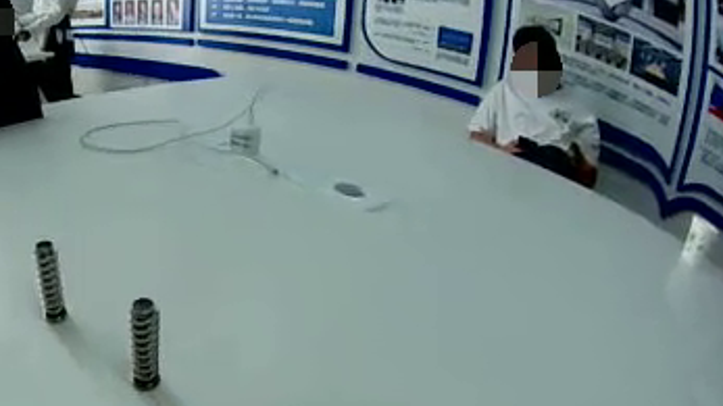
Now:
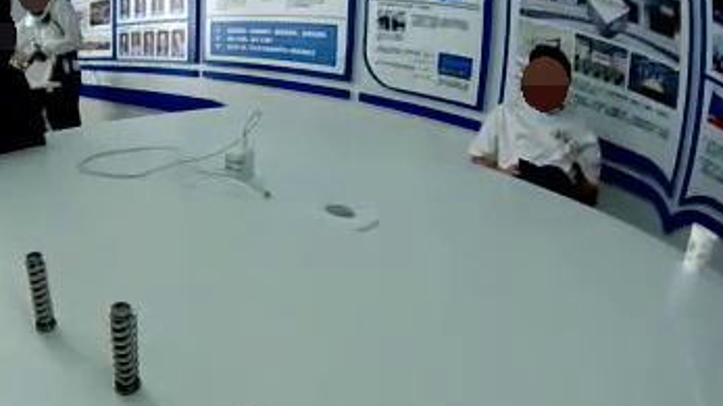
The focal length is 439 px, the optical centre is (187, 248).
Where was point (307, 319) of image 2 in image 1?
[323, 307]
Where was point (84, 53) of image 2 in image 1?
[77, 21]
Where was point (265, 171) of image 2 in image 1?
[272, 148]
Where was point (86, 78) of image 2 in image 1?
[79, 46]
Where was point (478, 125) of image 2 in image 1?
[477, 101]
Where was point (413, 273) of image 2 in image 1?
[424, 258]
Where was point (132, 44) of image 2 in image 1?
[125, 13]
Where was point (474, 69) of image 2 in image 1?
[474, 45]
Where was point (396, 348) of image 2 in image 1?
[412, 338]
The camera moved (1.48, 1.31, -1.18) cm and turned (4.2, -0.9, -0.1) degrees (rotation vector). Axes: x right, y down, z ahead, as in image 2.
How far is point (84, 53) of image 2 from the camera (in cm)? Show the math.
Same point in image 1: (77, 21)
Lens distortion: too large to triangulate
Estimated depth ≈ 423.6 cm
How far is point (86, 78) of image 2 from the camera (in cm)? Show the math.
Same point in image 1: (79, 46)
Lens distortion: too large to triangulate
Estimated depth ≈ 435.1 cm
